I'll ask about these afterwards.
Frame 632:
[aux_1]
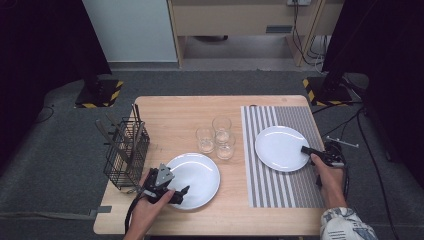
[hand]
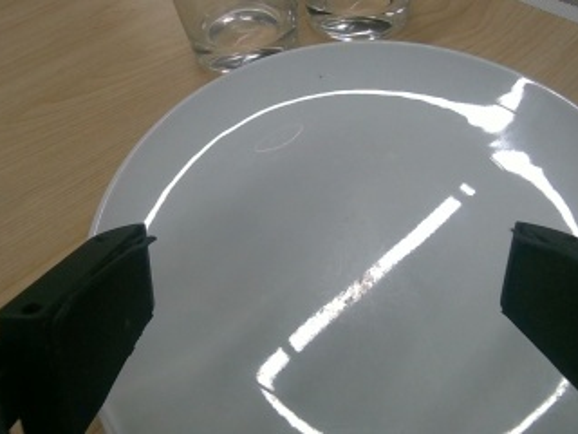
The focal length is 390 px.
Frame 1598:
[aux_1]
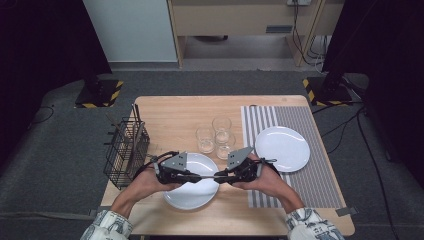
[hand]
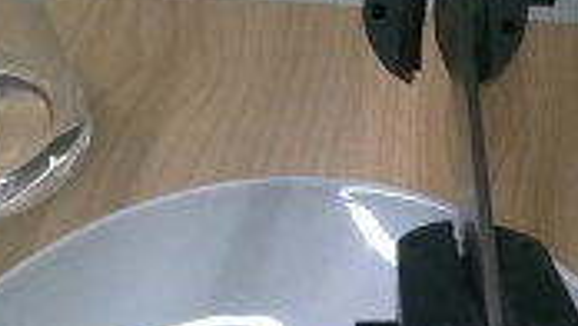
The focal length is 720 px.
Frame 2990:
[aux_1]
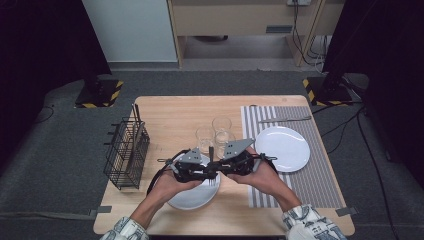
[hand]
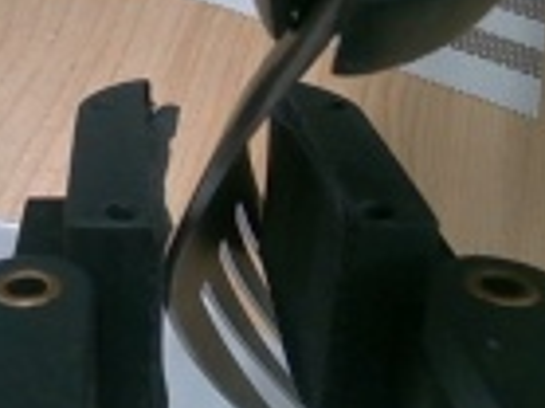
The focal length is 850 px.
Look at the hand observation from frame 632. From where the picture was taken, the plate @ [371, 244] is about 15 centimetres away.
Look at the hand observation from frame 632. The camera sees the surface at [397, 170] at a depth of 17 centimetres.
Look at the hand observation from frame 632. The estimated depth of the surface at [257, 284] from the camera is 14 centimetres.
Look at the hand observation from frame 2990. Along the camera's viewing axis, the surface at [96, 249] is 8 centimetres out.
